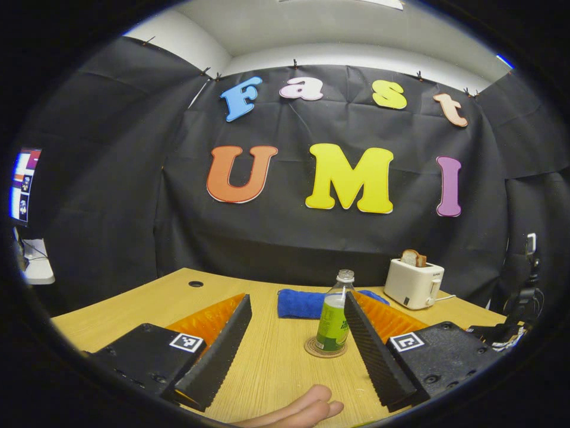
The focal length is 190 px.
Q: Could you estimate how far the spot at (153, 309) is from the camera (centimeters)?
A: Looks like 32.4 cm.
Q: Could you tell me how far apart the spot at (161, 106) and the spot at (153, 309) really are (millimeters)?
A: ~920 mm
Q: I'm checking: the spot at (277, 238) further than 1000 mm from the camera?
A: no
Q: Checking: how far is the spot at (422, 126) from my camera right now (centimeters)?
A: Approximately 64.1 cm.
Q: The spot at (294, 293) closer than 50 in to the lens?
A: yes
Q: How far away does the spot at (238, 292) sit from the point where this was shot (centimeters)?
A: Estimated at 54.2 cm.
